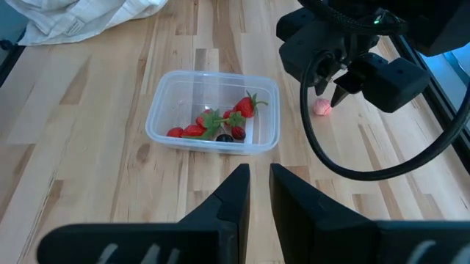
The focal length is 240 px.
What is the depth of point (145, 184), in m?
0.314
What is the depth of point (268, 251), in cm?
27.9
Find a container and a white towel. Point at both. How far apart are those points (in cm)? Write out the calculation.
Container: pixel (193, 92), depth ≈ 38.8 cm
White towel: pixel (66, 20), depth ≈ 43.1 cm
Offset across the image ≈ 28.0 cm
Depth offset = 43.1 − 38.8 = 4.3 cm
Distance = √(offset across the image² + depth offset²) = √(28.0² + 4.3²) = 28.3 cm
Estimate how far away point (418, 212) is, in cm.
31.2
